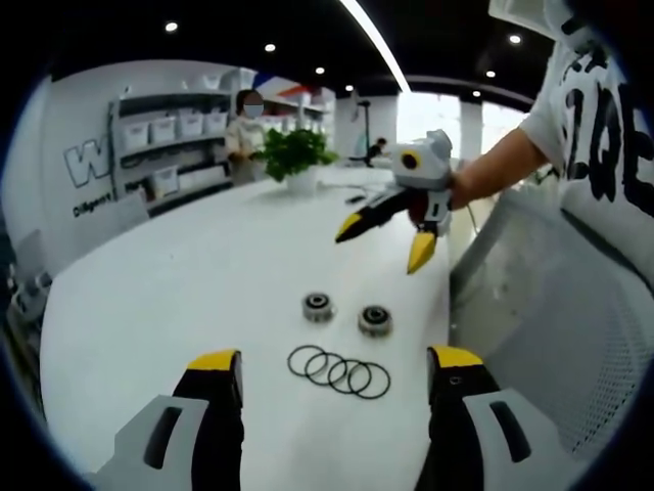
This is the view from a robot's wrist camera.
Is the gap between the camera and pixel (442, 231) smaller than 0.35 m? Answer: Yes.
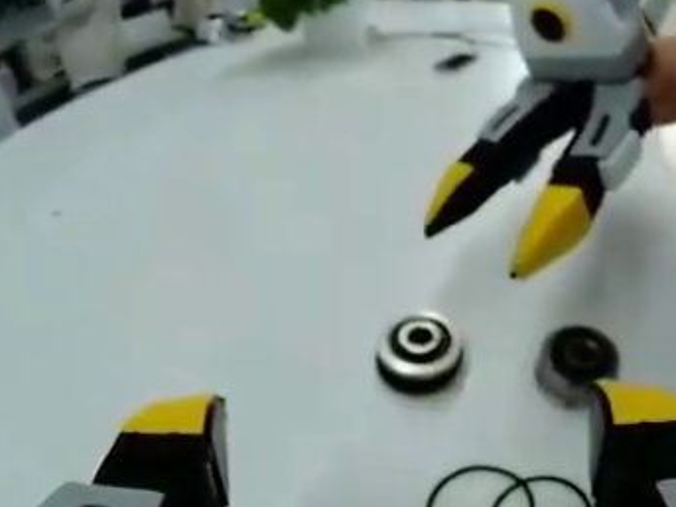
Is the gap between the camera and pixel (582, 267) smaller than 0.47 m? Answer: Yes.
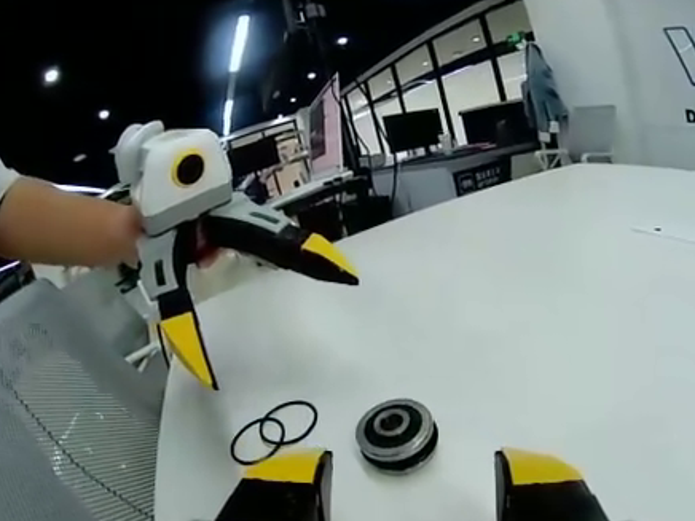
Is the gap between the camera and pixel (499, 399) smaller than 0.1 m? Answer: No.
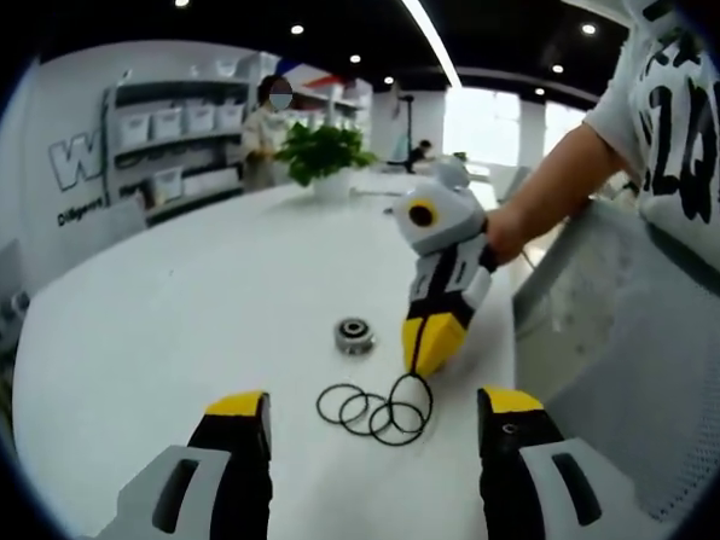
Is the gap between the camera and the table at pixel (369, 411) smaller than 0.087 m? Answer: No.
